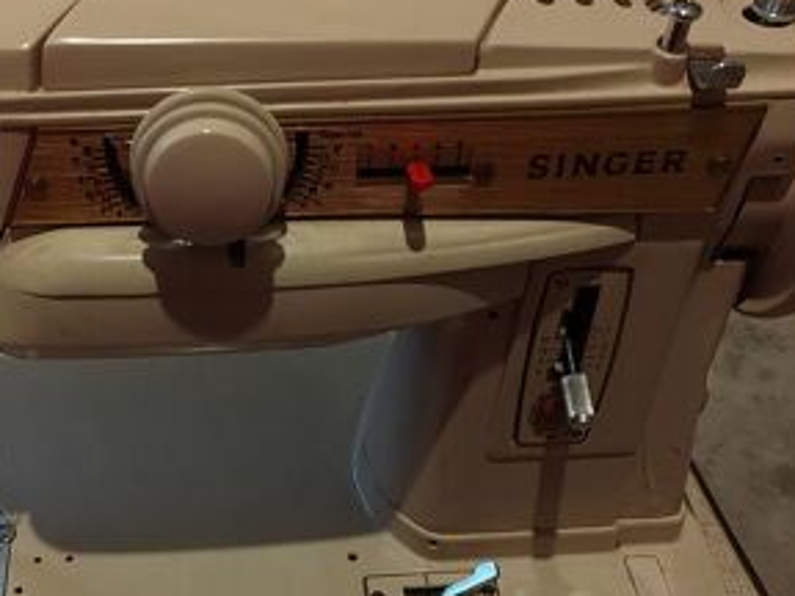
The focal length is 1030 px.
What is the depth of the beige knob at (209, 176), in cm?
26.9
